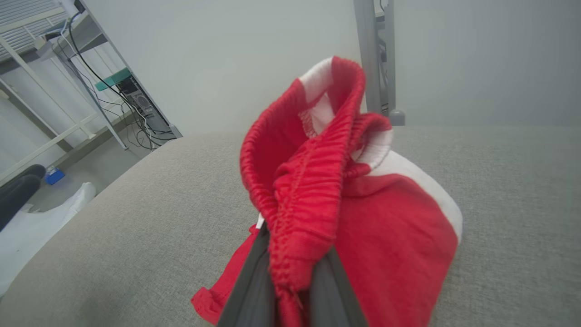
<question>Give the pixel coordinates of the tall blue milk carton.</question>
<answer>I can't tell, because I don't see any tall blue milk carton.</answer>
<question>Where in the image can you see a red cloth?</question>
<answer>313,195</answer>
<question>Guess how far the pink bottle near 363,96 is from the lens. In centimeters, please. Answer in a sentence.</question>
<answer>I don't see a pink bottle.</answer>
